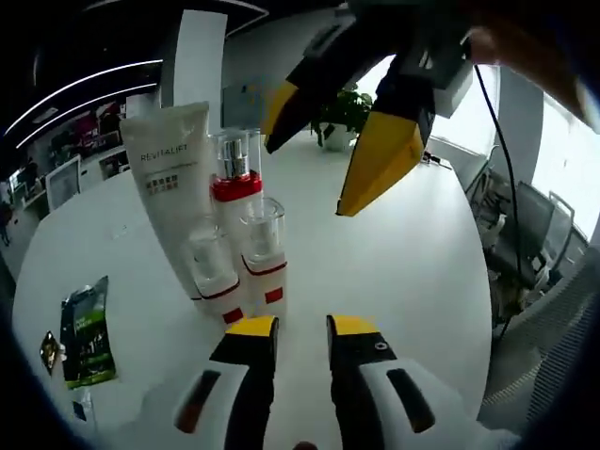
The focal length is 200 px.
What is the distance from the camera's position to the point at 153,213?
3.99 inches

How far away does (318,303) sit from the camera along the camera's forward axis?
198mm

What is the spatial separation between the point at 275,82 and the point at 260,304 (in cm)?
307.1

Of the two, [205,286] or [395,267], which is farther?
[395,267]

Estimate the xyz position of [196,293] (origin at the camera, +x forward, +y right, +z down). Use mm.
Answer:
(148, -90, 59)

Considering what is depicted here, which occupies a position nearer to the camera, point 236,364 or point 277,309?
point 236,364

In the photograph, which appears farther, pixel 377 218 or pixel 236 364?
pixel 377 218

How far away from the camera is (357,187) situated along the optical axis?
7.7cm

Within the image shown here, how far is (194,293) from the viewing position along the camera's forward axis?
14.8 centimetres

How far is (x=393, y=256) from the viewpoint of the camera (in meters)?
0.27

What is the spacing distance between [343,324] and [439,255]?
27.3 centimetres

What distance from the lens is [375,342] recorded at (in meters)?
0.07

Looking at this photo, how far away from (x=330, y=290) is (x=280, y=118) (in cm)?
18.1

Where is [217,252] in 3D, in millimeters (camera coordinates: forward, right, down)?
(103, -46, 15)

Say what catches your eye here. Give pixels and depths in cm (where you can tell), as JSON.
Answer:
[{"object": "white table", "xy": [413, 253], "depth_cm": 27.1}, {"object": "small gold wrapper", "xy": [49, 351]}]

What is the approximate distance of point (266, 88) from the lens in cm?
244.9

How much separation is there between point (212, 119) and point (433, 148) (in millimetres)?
2810

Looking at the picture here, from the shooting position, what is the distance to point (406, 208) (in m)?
0.40
